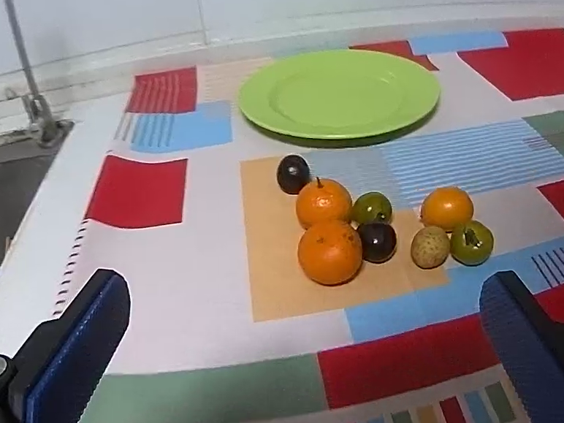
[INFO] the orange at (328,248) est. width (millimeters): 39
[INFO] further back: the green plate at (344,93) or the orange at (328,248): green plate
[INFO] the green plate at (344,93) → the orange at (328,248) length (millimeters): 266
